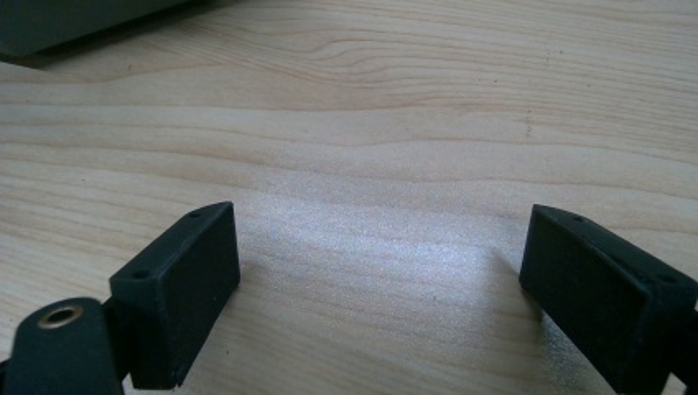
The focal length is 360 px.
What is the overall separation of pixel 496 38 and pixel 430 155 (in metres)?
0.04

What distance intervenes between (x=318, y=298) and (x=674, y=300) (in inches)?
1.84

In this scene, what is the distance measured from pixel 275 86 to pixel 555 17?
8.2cm

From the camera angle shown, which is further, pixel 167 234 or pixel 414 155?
pixel 414 155

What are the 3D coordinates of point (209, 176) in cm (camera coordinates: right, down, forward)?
(-2.8, -0.4, 7.3)

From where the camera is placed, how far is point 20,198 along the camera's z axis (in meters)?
0.07

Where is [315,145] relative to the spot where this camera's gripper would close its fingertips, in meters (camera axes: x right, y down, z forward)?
(-0.016, -0.020, -0.035)

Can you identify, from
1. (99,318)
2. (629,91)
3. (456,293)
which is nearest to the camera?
(99,318)

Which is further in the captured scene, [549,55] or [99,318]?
[549,55]

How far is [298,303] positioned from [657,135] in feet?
0.29

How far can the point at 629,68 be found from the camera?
92mm

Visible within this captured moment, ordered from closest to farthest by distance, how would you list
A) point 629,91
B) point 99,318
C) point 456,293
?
point 99,318 < point 456,293 < point 629,91

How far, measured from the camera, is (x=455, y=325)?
0.196ft

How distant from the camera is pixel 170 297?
0.136ft

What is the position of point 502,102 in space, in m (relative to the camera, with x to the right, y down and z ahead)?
(0.037, -0.023, 0.085)

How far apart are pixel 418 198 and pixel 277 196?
28 millimetres

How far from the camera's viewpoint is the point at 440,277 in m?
0.06

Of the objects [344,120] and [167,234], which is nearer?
[167,234]

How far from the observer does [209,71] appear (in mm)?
87

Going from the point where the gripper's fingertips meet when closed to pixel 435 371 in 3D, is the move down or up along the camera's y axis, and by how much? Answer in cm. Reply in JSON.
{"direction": "down", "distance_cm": 1.9}

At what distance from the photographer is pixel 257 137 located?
0.08 m

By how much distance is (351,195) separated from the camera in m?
0.07

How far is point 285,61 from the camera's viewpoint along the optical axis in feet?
0.29

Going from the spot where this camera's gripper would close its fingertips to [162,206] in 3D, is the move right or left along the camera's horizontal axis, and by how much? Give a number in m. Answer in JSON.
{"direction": "left", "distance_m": 0.045}

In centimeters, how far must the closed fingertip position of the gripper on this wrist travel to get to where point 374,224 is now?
4.4

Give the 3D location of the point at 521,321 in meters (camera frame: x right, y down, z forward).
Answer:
(0.030, 0.021, 0.060)

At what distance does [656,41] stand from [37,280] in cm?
15.4
